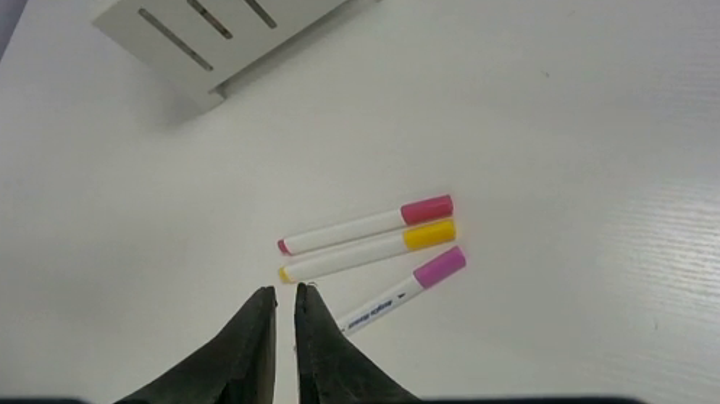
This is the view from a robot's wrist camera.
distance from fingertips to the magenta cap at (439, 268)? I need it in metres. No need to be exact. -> 0.20
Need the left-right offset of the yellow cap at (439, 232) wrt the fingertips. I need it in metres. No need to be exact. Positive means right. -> +0.09
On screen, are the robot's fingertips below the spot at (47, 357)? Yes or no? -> no
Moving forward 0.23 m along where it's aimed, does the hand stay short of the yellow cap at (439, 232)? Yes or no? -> no
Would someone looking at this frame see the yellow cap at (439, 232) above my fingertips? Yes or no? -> yes
